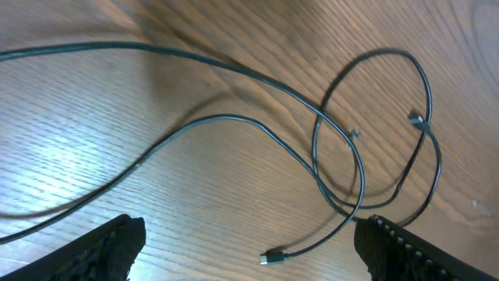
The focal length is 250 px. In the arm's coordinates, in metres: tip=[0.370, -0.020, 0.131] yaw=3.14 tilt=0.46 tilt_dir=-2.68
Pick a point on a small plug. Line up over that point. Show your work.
Small plug: pixel (274, 257)
Going straight down, the gripper lands at: (183, 142)
Offset right in the picture: about 0.094 m
Offset up in the picture: about -0.147 m
Picture right, in the arm's axes = (cos(yaw), sin(yaw)) = (cos(3.14), sin(3.14)) = (-1.000, 0.002)
Picture up, in the arm's axes = (-sin(yaw), cos(yaw)) = (-0.002, -1.000)
Move = offset right * picture right + offset up * picture up = 0.094 * (-1.000, 0.002) + (-0.147) * (-0.002, -1.000) = (-0.094, 0.147) m
Goal = tip + move = (0.370, -0.020) + (-0.094, 0.147) = (0.276, 0.127) m
Length of the move = sqrt((-0.094)^2 + 0.147^2) = 0.174 m
Lined up before the move (within 0.02 m)? 0.174 >= 0.02, so no
